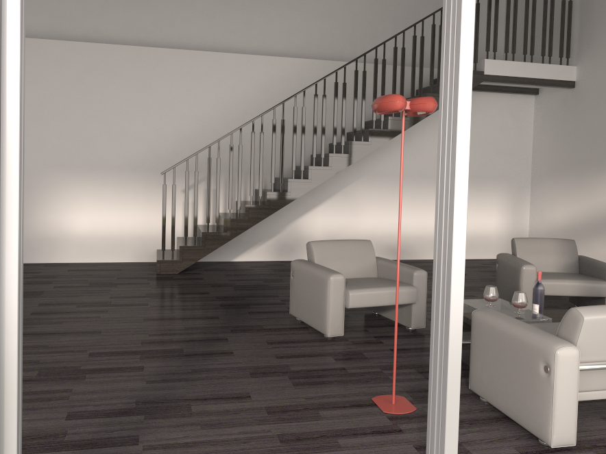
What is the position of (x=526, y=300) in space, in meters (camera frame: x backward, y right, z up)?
(-4.45, 1.64, -0.54)

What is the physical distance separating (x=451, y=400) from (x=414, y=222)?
7302 millimetres

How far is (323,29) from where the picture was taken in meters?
9.87

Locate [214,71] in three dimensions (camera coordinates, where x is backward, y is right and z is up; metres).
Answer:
(-8.57, -1.25, 2.22)

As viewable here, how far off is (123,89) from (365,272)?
466cm

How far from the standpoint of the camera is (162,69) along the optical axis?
331 inches

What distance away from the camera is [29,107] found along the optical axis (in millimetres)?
8062

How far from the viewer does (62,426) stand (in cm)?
321

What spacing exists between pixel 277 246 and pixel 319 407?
556cm

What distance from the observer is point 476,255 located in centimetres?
980

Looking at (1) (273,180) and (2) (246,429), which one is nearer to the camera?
(2) (246,429)

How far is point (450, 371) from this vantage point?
91.1 inches

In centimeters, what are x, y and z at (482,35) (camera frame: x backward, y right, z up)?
(-1054, 318, 338)

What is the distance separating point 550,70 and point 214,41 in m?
5.11

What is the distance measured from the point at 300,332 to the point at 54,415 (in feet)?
7.31

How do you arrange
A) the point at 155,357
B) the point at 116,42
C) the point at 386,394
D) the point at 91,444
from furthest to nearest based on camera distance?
1. the point at 116,42
2. the point at 155,357
3. the point at 386,394
4. the point at 91,444

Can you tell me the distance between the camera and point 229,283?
7.22m

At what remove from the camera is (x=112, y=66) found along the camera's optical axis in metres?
8.24

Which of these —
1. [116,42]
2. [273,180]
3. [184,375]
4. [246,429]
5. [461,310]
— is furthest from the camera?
[116,42]

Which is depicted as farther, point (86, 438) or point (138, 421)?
point (138, 421)

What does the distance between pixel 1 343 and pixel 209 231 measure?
590 cm

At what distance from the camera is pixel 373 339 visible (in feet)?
16.3

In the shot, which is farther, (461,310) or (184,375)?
(184,375)
